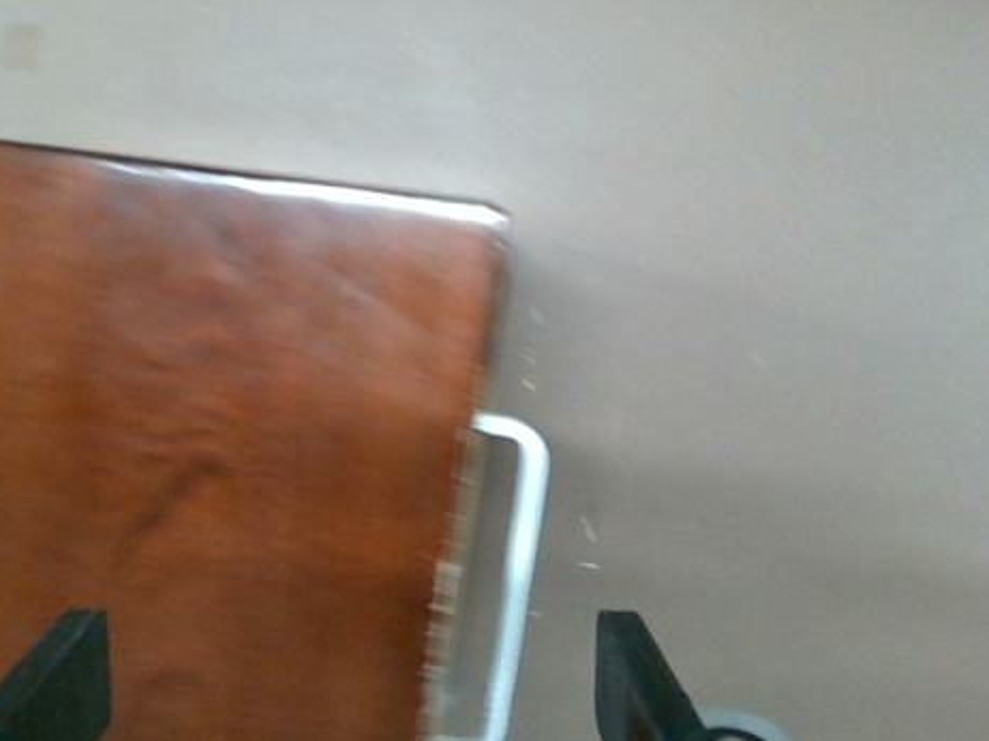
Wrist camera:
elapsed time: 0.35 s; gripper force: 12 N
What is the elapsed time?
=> 0.35 s
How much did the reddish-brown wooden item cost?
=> The photo can't show what it cost, so I can't tell.
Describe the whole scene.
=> A glossy reddish-brown wooden panel or box with a pale metal handle on its side fills the left of the view, against a plain greyish surface with a few small flecks on it. Two dark gripper fingers show at the bottom, and the picture is somewhat blurry.
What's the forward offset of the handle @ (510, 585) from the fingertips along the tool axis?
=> Still 36 centimeters.
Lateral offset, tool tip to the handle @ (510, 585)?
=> 8 centimeters to the right, more or less.
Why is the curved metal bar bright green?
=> It isn't green; it's silvery white.
